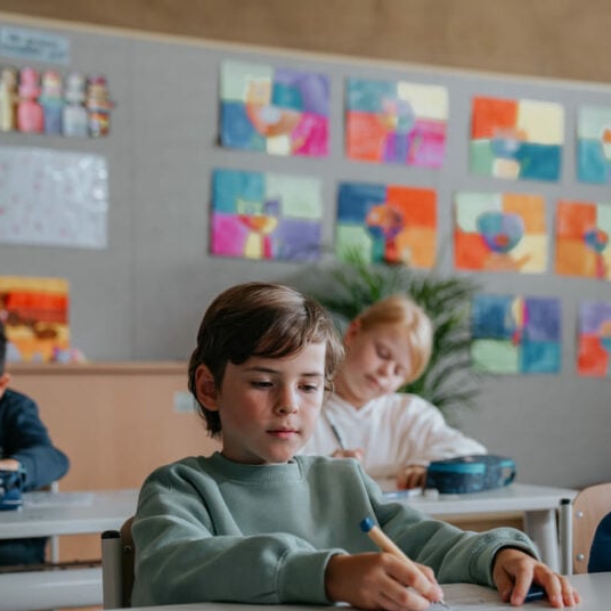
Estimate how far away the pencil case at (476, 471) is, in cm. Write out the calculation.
Opposite edges: (425, 479), (515, 469)
Real span ~ 18.5 cm
Apparent span = sqrt((515 - 425)**2 + (479 - 469)**2) = 91 px
Focal length ~ 1310 px
Distance from the camera = focal length * real span / apparent span = 1310 * 18.5 / 91 = 266.3 cm
